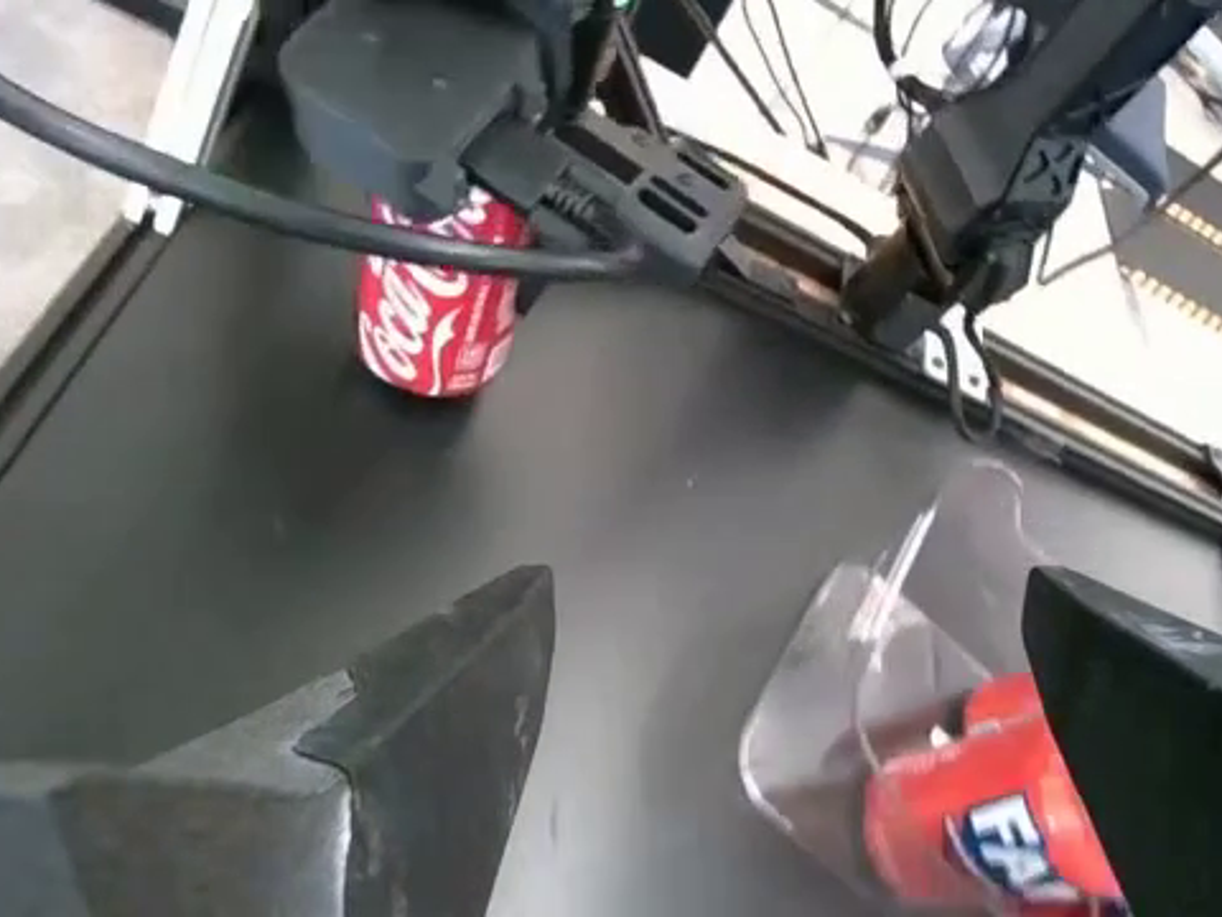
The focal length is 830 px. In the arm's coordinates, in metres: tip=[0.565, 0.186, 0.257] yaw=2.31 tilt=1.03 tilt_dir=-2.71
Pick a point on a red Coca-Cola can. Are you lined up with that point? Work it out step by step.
Red Coca-Cola can: pixel (434, 309)
Spot straight below the gripper: (418, 864)
Error right in the picture ≈ -0.046 m
Error up in the picture ≈ 0.176 m
Picture right, in the arm's axes = (cos(yaw), sin(yaw)) = (cos(2.31), sin(2.31)) = (-0.674, 0.739)
Picture up, in the arm's axes = (-sin(yaw), cos(yaw)) = (-0.739, -0.674)
Move = error right * picture right + error up * picture up = -0.046 * (-0.674, 0.739) + 0.176 * (-0.739, -0.674) = (-0.099, -0.153) m
Target = tip + move = (0.565, 0.186) + (-0.099, -0.153) = (0.466, 0.033) m
Length of the move = sqrt((-0.099)^2 + (-0.153)^2) = 0.182 m
Lined up (within 0.02 m)? 0.182 >= 0.02, so no
